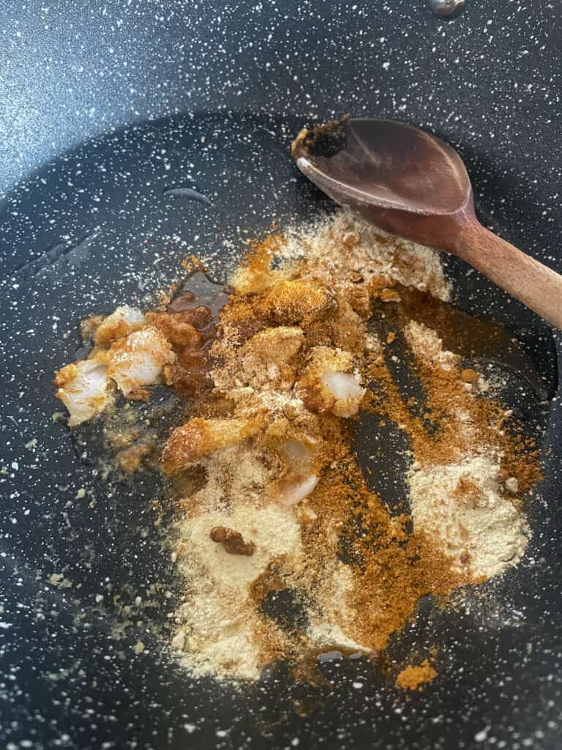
<question>Measure the width of the chopped garlic piece at pixel [138, 360] from the image. Answer in a sentence.</question>
<answer>The real width of the chopped garlic piece at pixel [138, 360] is roughly 0.9 inches.</answer>
